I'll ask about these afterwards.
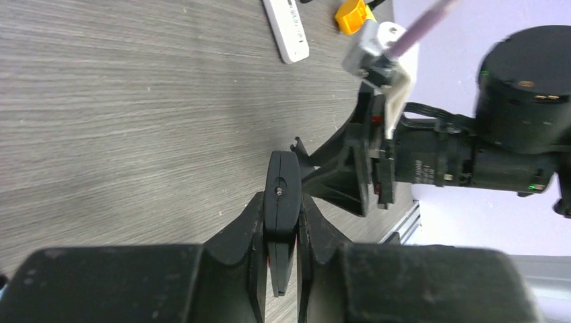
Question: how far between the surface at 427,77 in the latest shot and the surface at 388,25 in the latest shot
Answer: Approximately 62.1 cm.

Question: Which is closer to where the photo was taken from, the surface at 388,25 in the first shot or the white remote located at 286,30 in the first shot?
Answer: It looks like the surface at 388,25 in the first shot is nearer.

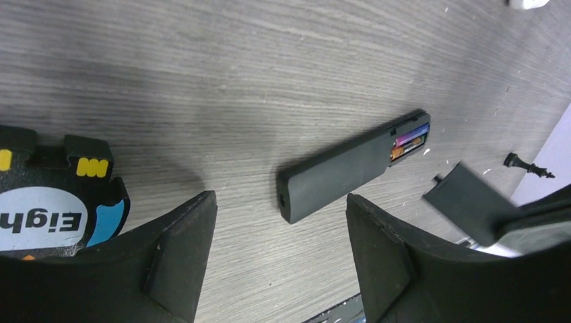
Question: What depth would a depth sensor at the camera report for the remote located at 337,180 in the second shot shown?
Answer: Looks like 19.5 cm.

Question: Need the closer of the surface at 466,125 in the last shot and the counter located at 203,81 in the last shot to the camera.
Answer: Looks like the counter located at 203,81 in the last shot.

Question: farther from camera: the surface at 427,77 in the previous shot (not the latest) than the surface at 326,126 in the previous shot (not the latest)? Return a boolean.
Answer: True

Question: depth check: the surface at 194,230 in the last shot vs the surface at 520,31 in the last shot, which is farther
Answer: Farther: the surface at 520,31 in the last shot

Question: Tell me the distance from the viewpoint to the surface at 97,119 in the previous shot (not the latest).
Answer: It's roughly 20.3 cm from the lens.

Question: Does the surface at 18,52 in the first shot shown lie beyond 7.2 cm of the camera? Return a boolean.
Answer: True

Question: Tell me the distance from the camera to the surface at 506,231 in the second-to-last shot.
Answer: Looks like 70.1 cm.

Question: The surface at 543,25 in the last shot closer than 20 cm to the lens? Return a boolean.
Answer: False

